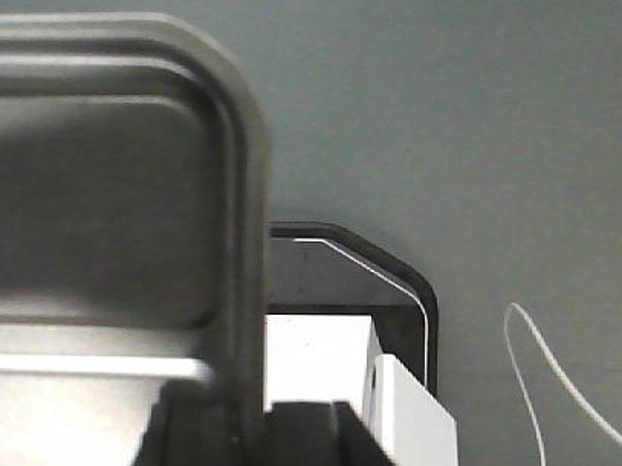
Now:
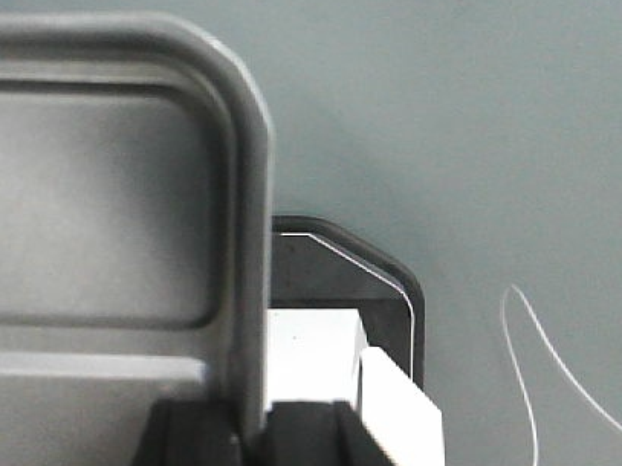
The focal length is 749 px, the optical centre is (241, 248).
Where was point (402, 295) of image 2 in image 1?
[417, 303]
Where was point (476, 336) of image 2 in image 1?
[491, 348]
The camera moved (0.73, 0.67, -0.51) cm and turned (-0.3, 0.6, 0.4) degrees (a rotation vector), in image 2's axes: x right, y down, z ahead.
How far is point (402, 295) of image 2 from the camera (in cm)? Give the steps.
In image 1: (417, 303)
Lens distortion: small
Corrected for the turn = (417, 303) rotated by (0.3, -0.6, -0.4) degrees = (409, 298)
Shift in x = 409 − 402 = 7 px, too small to triangulate
Estimated depth ≈ 90.1 cm
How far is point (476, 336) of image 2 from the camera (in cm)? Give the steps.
In image 1: (491, 348)
Lens distortion: small
Corrected for the turn = (491, 348) rotated by (0.3, -0.6, -0.4) degrees = (483, 342)
Shift in x = 483 − 476 = 7 px, too small to triangulate
Estimated depth ≈ 101.4 cm
